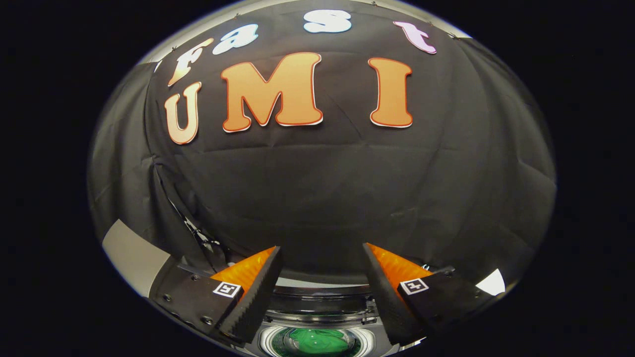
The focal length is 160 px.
(1) Which is the far one, the surface at (396, 182) or the surface at (259, 90)?
Solution: the surface at (396, 182)
(2) Please compare the surface at (206, 262) and the surface at (332, 222) and say which is nearer to the camera.
Solution: the surface at (332, 222)
(3) Say the depth of the surface at (187, 235).
Solution: 31.9 inches
(4) Depth ordering question: the surface at (292, 75) in front of the black cloth wall near (322, 188) relative to the camera? Answer yes or no.
Solution: yes
(5) Estimate how far from the lens the surface at (452, 150) is.
Solution: 18.9 inches
